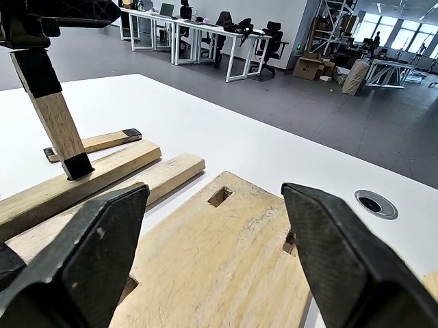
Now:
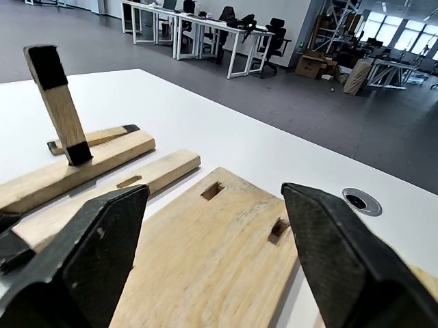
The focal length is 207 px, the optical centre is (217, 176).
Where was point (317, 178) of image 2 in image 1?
[327, 180]
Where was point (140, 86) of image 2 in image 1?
[140, 90]
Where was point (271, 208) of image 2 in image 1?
[283, 213]
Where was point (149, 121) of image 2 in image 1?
[152, 127]
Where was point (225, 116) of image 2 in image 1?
[228, 118]
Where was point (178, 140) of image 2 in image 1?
[180, 144]
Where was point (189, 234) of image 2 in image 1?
[197, 244]
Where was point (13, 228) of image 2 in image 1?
[6, 242]
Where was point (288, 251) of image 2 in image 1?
hidden
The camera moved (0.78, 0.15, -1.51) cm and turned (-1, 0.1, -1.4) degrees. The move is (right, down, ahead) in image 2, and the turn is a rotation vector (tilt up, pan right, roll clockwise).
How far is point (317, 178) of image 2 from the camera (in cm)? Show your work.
Match in image 1: (327, 180)
Lens distortion: small
Corrected for the turn = (327, 180) rotated by (1, -0.1, 1.4) degrees = (326, 179)
Shift in x = 326 - 317 = 9 px, too small to triangulate
Estimated depth ≈ 35.2 cm
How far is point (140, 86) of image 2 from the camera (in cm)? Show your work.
Match in image 1: (140, 90)
Lens distortion: small
Corrected for the turn = (140, 90) rotated by (1, -0.1, 1.4) degrees = (141, 84)
Shift in y = 84 - 86 = -2 px, too small to triangulate
Estimated depth ≈ 57.0 cm
